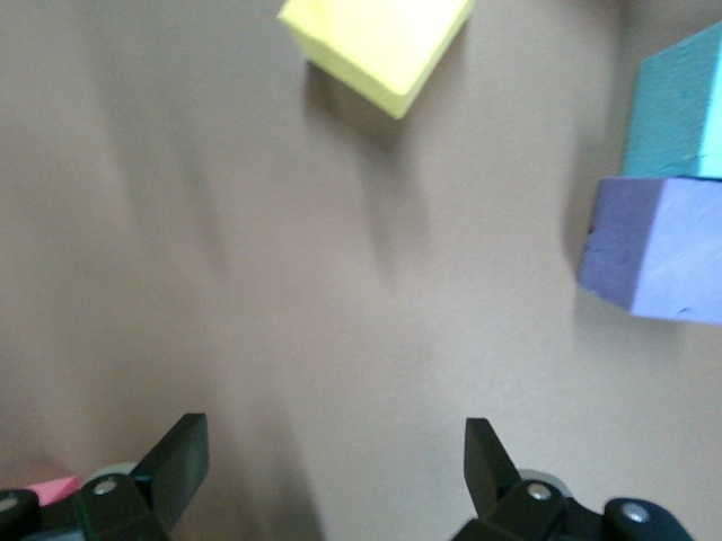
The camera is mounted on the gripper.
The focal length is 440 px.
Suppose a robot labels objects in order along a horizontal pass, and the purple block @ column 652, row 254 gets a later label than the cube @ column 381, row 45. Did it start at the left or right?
left

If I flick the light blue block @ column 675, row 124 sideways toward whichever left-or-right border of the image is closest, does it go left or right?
right

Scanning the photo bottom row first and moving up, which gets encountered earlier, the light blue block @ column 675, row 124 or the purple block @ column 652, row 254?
the purple block

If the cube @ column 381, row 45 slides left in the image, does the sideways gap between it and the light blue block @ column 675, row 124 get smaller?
no

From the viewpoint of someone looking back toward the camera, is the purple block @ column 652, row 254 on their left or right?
left

